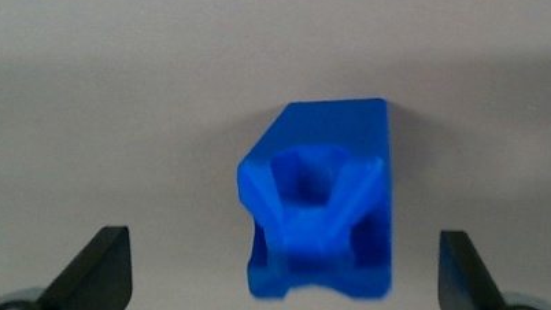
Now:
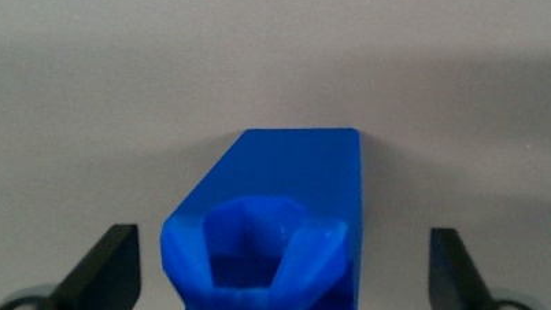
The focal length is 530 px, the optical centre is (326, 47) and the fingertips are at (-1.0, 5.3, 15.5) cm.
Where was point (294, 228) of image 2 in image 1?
[341, 165]
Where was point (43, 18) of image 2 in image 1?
[113, 15]
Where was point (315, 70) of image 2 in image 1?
[347, 50]
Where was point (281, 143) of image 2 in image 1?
[321, 111]
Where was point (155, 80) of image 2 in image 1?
[210, 63]
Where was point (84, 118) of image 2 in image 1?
[149, 100]
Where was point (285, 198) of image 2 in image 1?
[333, 145]
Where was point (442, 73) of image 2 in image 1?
[456, 49]
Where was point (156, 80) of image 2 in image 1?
[211, 63]
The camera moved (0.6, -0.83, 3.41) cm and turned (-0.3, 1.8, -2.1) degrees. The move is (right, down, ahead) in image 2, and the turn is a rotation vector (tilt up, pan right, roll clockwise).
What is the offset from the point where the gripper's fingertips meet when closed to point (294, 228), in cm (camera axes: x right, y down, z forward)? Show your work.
In image 1: (341, 165)
Lens distortion: small
Corrected for the turn = (341, 165) rotated by (0.3, -1.8, 2.1) degrees = (320, 162)
Shift in y = 162 - 228 = -66 px
Pixels from centre = 162 - 47 = 115 px
Depth = (focal length × move down - pixels from centre × move ahead) / shift = (530 × (-0.83) - 115 × 3.41) / (-66) = (-439.9 - 392.15) / (-66) = -832.05 / (-66) = 12.6 cm
Right of the camera = (x - centre x) × depth / focal length = (294 - 326) × 12.6 / 530 = -0.8 cm
Down from the camera = (y - centre y) × depth / focal length = (228 - 47) × 12.6 / 530 = 4.3 cm
From the fingertips = (right, down, depth) - fingertips = (-0.8, 4.3, 12.6) - (-1.0, 5.3, 15.5) = (0.2, -1.0, -2.9) cm
Is that point where the fingertips would close? maybe
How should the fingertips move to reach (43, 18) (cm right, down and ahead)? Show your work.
In image 1: (113, 15)
Lens distortion: small
Corrected for the turn = (113, 15) rotated by (0.3, -1.8, 2.1) degrees = (95, 4)
Shift in x = 95 - 43 = 52 px
Pixels from centre = 95 - 326 = -231 px
Depth = (focal length × move right - pixels from centre × move ahead) / shift = (530 × 0.6 - (-231) × 3.41) / 52 = (318 - (-787.71)) / 52 = 1105.71 / 52 = 21.3 cm
Right of the camera = (x - centre x) × depth / focal length = (43 - 326) × 21.3 / 530 = -11.4 cm
Down from the camera = (y - centre y) × depth / focal length = (18 - 47) × 21.3 / 530 = -1.2 cm
From the fingertips = (right, down, depth) - fingertips = (-11.4, -1.2, 21.3) - (-1.0, 5.3, 15.5) = (-10.4, -6.5, 5.8) cm
Is that point where the fingertips would close? no
